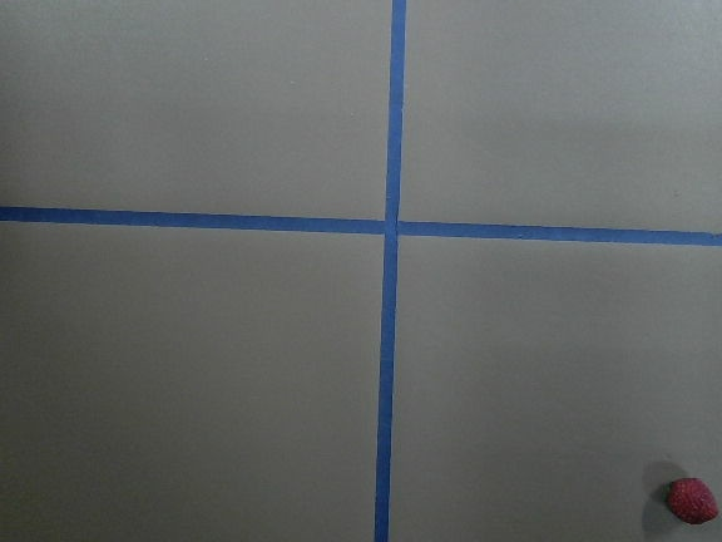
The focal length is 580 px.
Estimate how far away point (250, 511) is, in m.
0.407
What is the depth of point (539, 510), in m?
0.416
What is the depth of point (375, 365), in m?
0.412
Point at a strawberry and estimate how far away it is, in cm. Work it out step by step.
Position in the image: (690, 498)
Edge pixels: (672, 510), (710, 491)
Apparent size = sqrt((710 - 672)^2 + (510 - 491)^2) = 42 px
True size ≈ 2.9 cm
Depth = focal length * true size / apparent size = 580 * 2.9 / 42 = 40.0 cm
